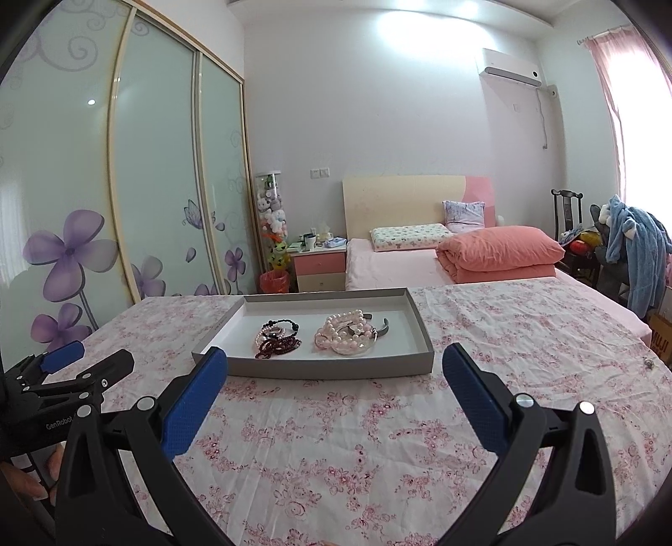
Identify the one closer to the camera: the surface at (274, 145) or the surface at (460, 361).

surface at (460, 361)

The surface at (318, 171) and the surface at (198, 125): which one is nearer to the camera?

surface at (198, 125)

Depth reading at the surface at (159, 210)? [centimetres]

113

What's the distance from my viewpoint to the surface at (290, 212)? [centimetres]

240

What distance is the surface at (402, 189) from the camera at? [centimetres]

221

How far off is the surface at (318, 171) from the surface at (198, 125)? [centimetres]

119

